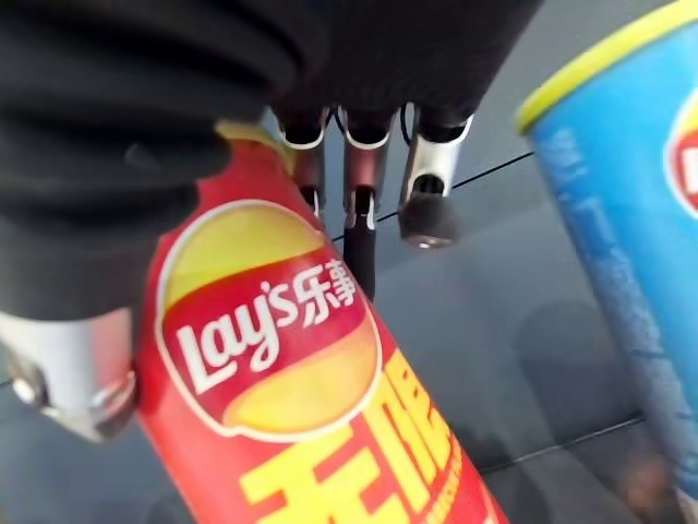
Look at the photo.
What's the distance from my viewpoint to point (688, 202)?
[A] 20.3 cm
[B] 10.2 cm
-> [B] 10.2 cm
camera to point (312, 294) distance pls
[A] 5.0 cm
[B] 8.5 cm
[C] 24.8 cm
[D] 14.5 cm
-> [B] 8.5 cm
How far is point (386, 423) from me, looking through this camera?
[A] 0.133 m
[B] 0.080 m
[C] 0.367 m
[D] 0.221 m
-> [B] 0.080 m
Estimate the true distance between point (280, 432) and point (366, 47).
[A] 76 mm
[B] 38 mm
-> [A] 76 mm
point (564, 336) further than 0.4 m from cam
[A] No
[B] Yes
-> [A] No
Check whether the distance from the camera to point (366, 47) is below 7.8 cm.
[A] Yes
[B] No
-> [A] Yes
